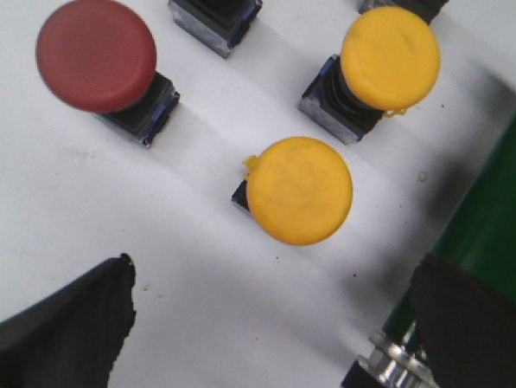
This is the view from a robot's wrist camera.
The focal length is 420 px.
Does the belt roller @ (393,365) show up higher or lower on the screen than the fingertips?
Lower
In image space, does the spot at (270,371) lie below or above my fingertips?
Below
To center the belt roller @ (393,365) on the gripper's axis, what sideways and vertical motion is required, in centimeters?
Right: 4.3 cm, down: 4.3 cm
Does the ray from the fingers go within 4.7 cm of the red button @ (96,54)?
No
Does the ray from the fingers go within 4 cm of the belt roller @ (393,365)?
No
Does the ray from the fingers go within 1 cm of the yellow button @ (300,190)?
No
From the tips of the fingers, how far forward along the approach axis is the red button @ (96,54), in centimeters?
Around 5.2 cm
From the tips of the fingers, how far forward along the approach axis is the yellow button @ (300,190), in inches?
Around 1.7 in
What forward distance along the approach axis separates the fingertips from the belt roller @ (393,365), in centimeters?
Around 2.7 cm
